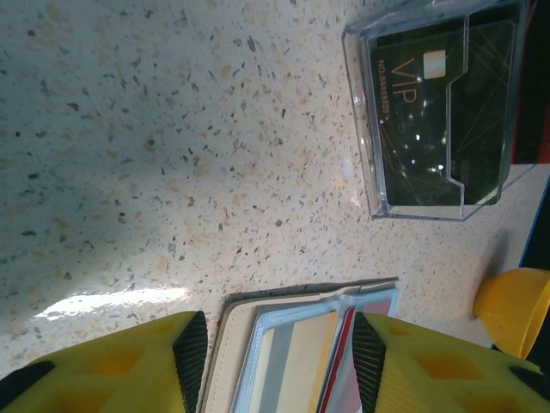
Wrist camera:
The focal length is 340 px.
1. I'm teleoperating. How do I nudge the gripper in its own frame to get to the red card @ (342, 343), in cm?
3.8 cm to the right, 9.2 cm down, 7.4 cm forward.
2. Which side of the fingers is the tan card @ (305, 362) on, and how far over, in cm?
1.4 cm to the right.
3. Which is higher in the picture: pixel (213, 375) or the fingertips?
The fingertips.
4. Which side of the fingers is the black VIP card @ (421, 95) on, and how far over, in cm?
6.4 cm to the right.
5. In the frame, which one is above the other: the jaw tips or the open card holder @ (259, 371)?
The jaw tips.
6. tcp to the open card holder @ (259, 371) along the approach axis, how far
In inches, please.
1.4 in.
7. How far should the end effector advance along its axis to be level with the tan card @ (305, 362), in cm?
5.4 cm.
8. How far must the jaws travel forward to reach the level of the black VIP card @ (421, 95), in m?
0.092 m.
